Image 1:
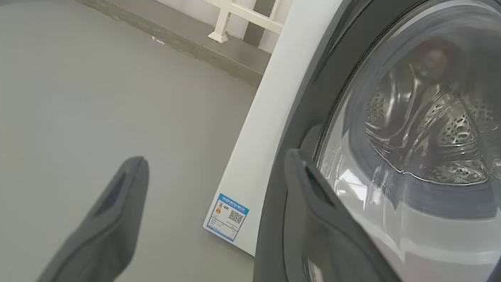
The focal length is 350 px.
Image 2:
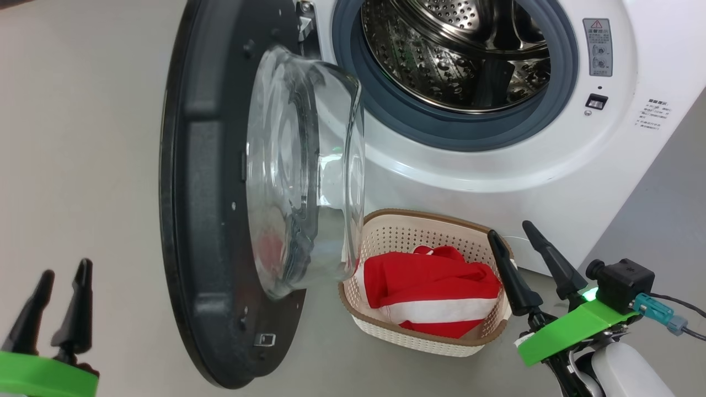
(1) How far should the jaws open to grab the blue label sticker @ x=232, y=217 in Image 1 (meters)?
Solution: ~0.066m
